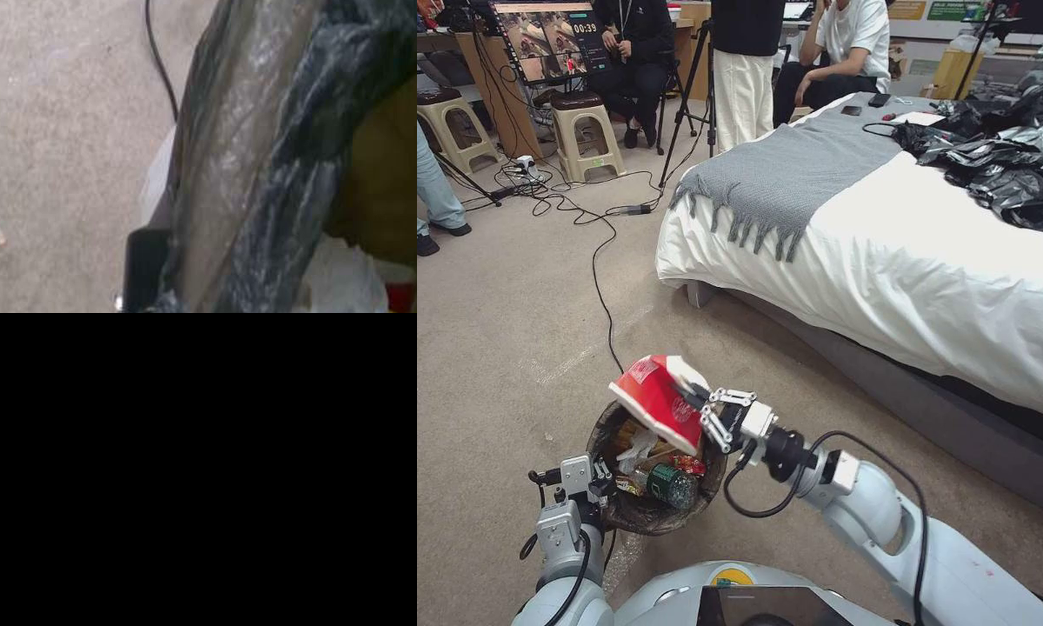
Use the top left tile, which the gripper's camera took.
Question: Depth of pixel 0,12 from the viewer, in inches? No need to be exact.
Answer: 21 inches.

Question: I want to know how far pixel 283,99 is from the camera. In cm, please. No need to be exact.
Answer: 9 centimeters.

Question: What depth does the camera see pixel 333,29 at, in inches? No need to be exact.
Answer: 4 inches.

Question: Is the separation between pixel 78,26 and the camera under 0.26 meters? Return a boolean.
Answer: False

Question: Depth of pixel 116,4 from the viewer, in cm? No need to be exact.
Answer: 57 centimeters.

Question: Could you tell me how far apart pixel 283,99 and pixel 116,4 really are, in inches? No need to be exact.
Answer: 20 inches.

